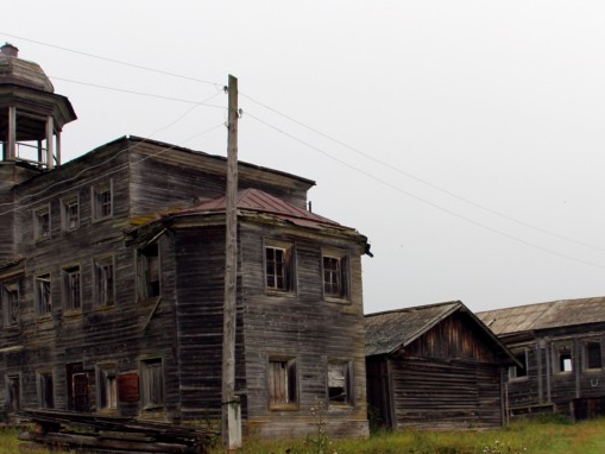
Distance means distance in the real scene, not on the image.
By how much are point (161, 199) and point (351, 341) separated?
807 cm

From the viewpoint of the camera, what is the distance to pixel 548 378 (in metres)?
45.9

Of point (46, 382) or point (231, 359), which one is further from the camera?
point (46, 382)

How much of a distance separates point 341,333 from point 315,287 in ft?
6.04

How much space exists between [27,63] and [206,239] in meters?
17.2

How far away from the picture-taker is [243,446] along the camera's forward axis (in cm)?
2077

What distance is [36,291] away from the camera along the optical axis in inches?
1309

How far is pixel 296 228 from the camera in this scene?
27.3 meters

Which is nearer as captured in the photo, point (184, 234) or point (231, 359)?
point (231, 359)

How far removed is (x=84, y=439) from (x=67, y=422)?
902 mm

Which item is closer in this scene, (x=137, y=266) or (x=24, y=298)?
(x=137, y=266)

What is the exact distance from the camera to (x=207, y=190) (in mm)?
31438

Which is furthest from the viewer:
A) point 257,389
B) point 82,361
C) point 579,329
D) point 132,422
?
point 579,329

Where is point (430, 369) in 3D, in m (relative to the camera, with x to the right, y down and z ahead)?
(4.76, 5.27, 32.07)

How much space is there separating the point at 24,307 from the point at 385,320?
46.9ft

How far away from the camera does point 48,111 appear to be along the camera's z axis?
38031 millimetres

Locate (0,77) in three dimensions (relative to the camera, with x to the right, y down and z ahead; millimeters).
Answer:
(-12860, -6343, 37333)

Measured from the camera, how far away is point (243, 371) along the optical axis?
25.0m

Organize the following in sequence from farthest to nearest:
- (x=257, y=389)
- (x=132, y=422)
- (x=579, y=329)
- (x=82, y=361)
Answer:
(x=579, y=329) → (x=82, y=361) → (x=257, y=389) → (x=132, y=422)

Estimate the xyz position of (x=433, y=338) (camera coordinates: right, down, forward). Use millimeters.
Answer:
(4860, 4135, 32169)

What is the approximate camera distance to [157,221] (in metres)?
26.4

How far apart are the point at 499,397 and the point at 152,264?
1616cm

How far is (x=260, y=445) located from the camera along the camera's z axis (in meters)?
20.8
